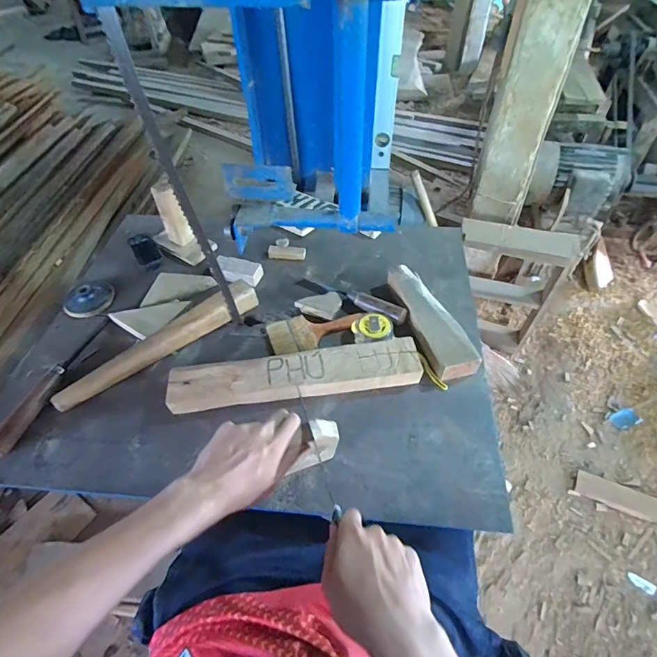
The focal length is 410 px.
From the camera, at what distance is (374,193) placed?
40.58 inches

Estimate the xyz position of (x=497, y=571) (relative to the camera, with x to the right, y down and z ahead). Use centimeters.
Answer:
(47.8, 68.6, 115.2)

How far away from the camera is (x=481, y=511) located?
0.54m

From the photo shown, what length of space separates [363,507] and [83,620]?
0.33m

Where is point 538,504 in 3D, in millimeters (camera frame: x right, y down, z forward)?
(651, 548, 1269)

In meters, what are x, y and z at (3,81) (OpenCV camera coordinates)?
(-1.277, -0.968, 1.605)

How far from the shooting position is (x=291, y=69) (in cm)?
92.1

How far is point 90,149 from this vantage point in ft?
5.90

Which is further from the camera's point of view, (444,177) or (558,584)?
(444,177)

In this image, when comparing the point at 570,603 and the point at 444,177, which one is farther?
the point at 444,177

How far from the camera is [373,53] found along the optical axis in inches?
31.25

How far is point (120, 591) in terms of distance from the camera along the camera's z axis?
35.6cm

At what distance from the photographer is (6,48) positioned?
156.5 cm

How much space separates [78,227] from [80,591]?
1708 millimetres

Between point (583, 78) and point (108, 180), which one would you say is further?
point (108, 180)

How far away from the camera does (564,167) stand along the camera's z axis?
4.522ft

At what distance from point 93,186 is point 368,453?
5.762ft

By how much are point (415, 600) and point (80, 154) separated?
2.07 m

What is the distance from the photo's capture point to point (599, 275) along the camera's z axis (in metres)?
1.77

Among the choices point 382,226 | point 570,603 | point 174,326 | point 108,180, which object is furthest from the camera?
point 108,180

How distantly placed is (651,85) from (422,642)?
2.00m

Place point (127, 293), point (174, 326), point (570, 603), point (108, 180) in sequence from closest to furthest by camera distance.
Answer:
point (174, 326), point (127, 293), point (570, 603), point (108, 180)

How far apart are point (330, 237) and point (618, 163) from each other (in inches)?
43.83
